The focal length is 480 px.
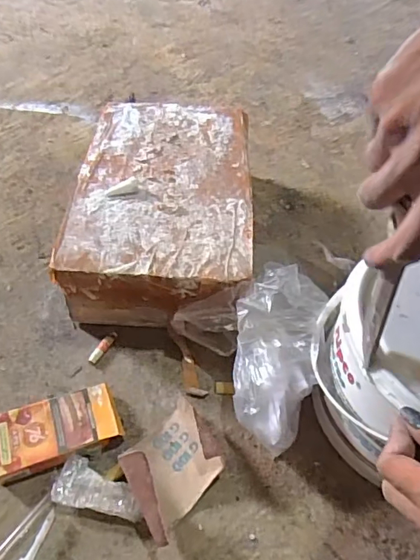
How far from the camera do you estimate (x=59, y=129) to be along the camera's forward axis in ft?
2.276

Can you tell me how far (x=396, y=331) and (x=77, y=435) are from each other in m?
0.265

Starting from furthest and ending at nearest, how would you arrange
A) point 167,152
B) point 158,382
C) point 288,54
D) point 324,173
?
point 288,54 > point 324,173 > point 167,152 > point 158,382

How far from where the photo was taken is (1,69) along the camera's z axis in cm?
79.9

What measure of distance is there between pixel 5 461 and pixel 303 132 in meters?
0.587

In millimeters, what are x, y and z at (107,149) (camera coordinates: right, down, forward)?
(-114, -144, 518)

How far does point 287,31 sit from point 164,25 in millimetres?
243

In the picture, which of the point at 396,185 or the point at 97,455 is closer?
the point at 396,185

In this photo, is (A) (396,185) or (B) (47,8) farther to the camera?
(B) (47,8)

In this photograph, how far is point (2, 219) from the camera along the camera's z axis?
0.568m

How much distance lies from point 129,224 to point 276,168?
28.8cm

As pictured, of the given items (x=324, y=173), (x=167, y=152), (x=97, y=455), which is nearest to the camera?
(x=97, y=455)

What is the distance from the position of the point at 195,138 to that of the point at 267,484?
1.199 ft

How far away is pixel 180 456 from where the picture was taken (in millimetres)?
401

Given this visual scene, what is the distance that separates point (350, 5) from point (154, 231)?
88.5 centimetres

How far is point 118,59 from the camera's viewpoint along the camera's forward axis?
0.834 metres

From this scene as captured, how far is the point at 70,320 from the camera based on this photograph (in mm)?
482

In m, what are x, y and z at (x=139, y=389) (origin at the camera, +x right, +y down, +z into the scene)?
(-0.066, 0.100, 0.439)

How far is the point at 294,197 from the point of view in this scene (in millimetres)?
619

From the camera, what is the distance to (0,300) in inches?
19.50

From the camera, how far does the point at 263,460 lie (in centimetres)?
40.5

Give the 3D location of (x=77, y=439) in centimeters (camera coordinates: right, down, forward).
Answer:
(-11.2, 13.2, 39.2)

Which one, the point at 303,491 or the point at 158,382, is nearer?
the point at 303,491
